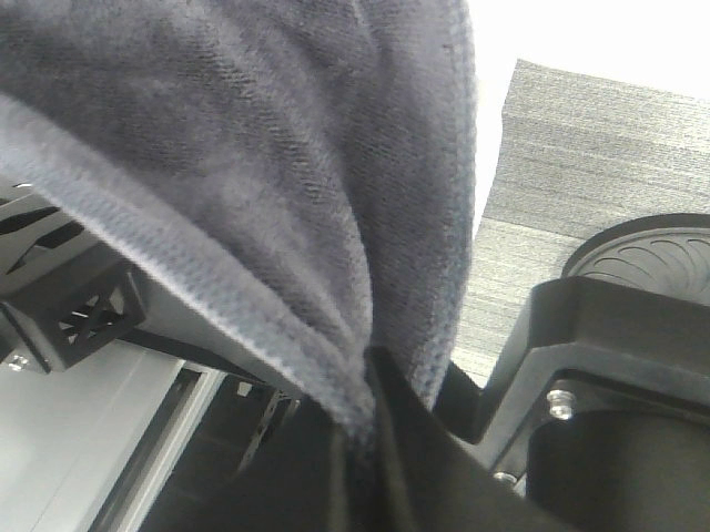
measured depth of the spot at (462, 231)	12.9 centimetres.
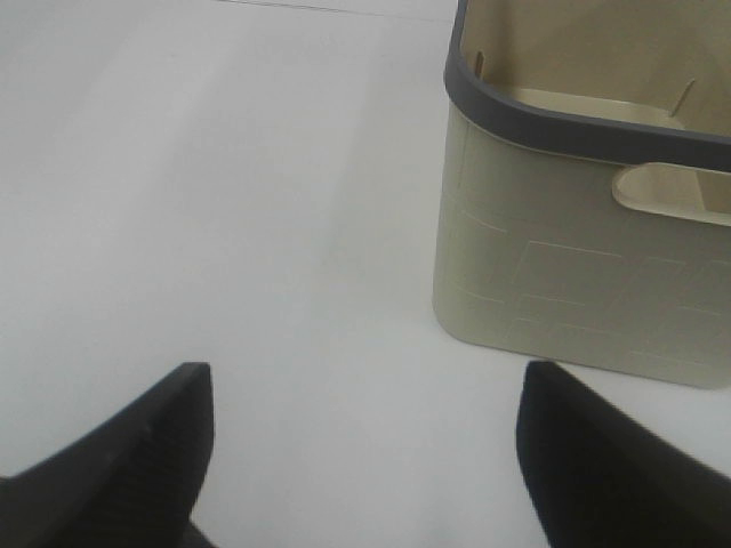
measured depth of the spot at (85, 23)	63.7 centimetres.
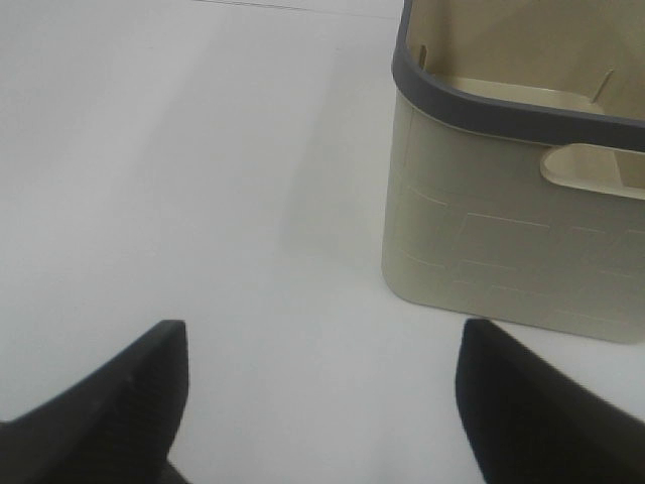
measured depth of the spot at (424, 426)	34.6 centimetres.
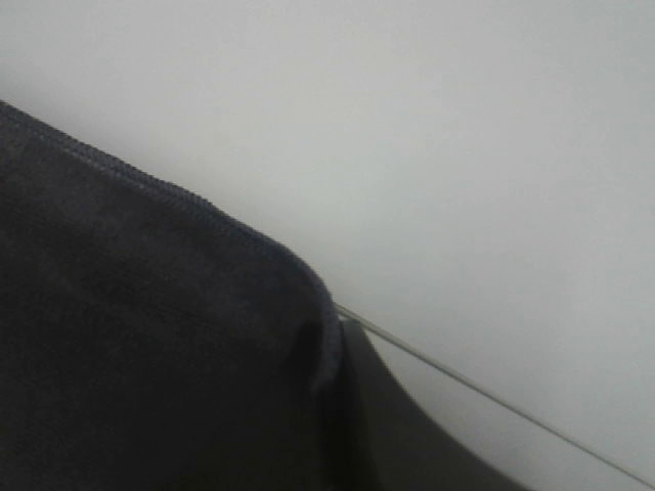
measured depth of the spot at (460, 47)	24.5 centimetres.
